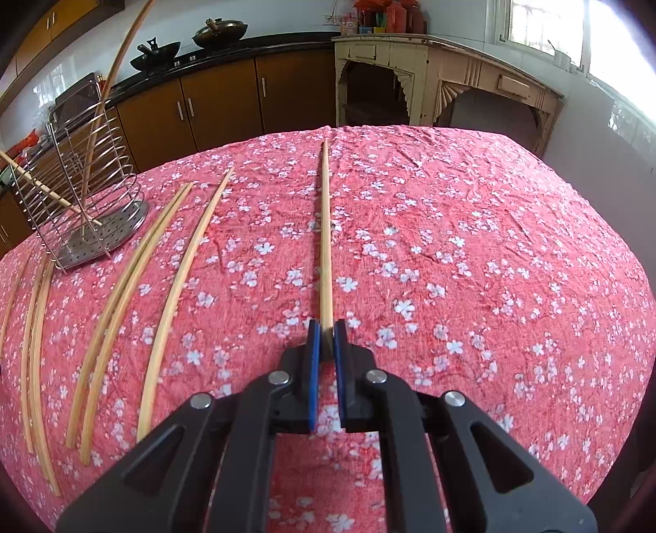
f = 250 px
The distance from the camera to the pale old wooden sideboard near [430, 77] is 464 mm.
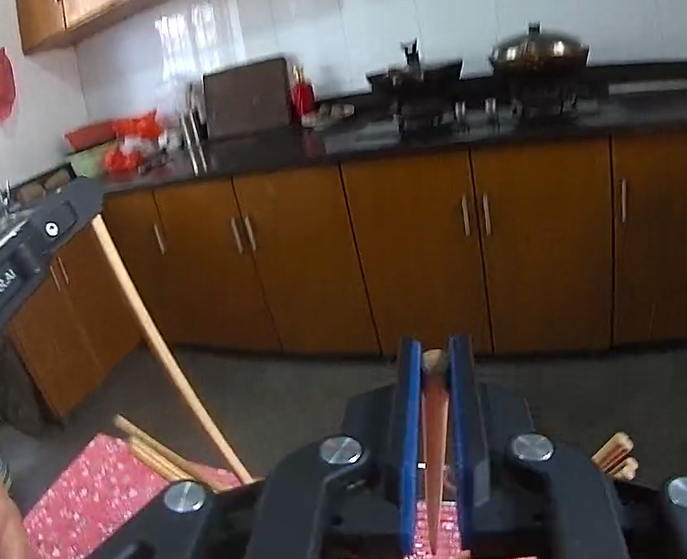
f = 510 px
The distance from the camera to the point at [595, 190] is 1170 mm.
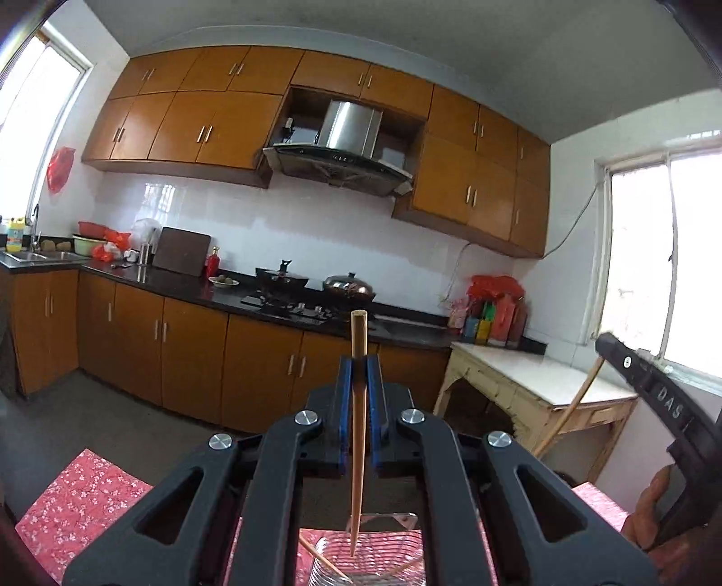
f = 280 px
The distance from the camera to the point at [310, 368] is 1300 mm.
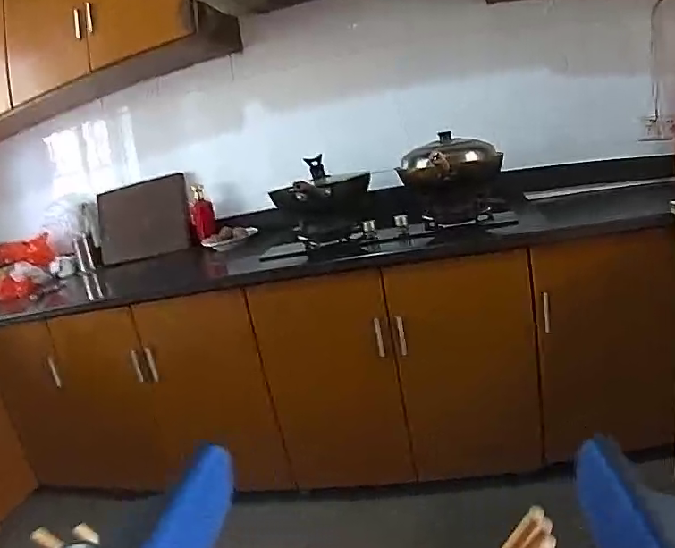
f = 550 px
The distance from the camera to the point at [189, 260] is 1801 mm.
